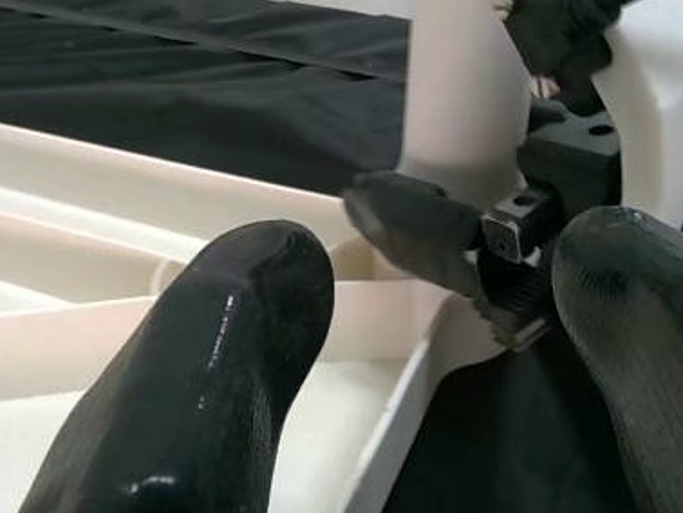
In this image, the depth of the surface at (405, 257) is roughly 20.2 cm.
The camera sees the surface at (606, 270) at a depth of 8.5 cm.
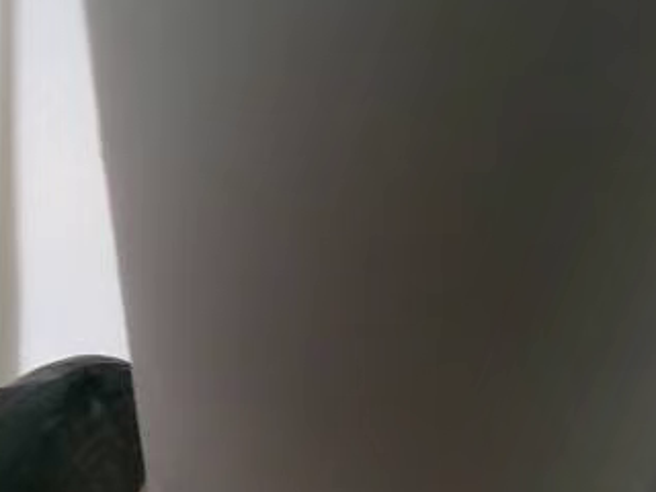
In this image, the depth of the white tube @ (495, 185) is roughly 4.9 cm.
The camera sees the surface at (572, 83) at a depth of 4.6 cm.
